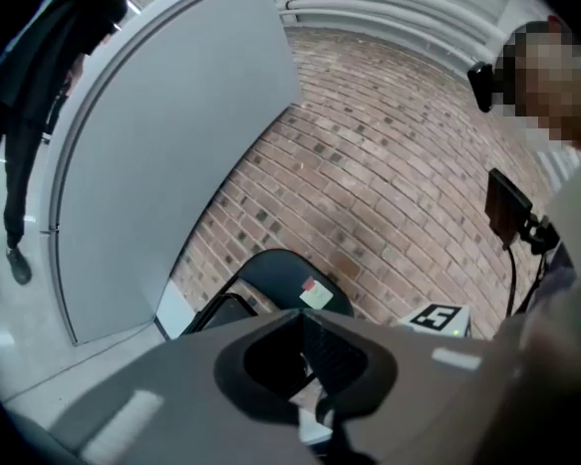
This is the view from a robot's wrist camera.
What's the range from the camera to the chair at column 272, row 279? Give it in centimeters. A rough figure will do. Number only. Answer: 50
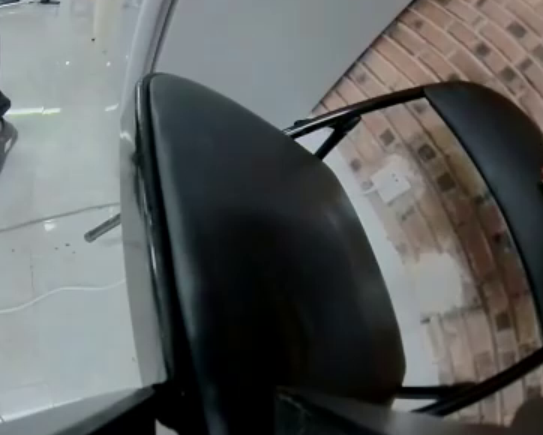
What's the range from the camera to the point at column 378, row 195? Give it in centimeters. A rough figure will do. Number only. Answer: 65
